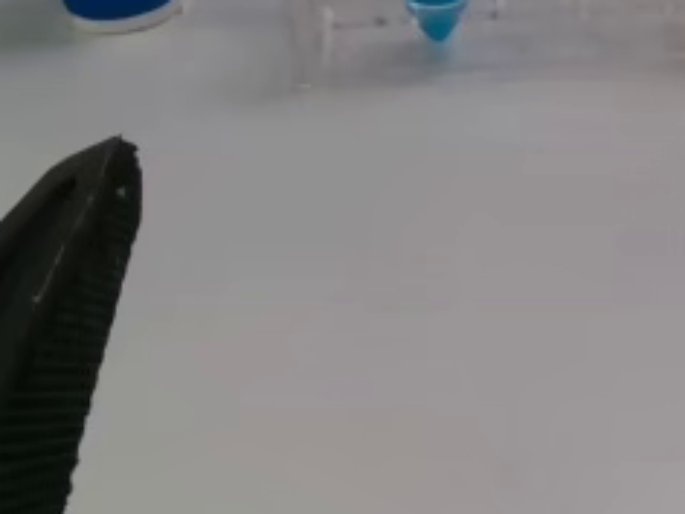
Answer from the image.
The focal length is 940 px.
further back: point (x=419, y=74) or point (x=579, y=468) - Point (x=419, y=74)
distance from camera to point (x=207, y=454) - 28.1 centimetres
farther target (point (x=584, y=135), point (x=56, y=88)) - Point (x=56, y=88)
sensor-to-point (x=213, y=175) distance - 37.7 centimetres
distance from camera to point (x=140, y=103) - 41.9 centimetres
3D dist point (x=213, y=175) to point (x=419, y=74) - 10.5 centimetres
